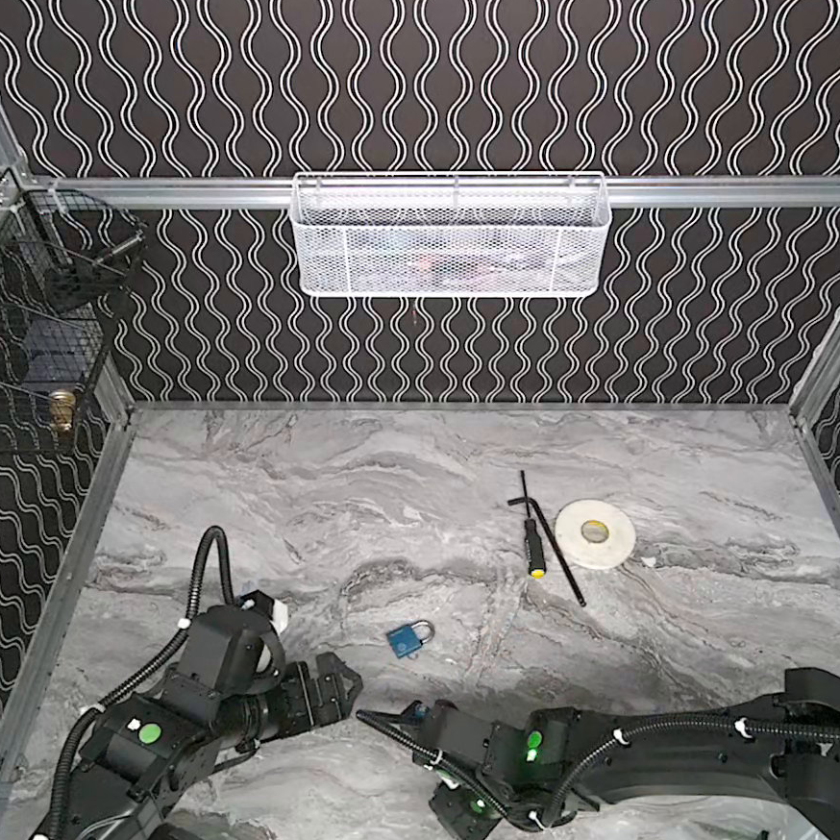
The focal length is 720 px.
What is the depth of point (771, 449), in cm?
117.3
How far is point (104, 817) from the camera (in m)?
0.49
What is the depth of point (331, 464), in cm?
114.2
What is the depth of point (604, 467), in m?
1.15
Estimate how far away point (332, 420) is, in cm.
120.3
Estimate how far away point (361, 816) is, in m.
0.82
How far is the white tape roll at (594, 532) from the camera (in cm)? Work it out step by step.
Actual span ≈ 11.9 cm
Opposite edges: (565, 504), (622, 561)
Apparent span = √((622 - 565)² + (561 - 504)²) = 81 px
Depth = focal length × actual span / apparent span = 720 × 11.9 / 81 = 105.8 cm
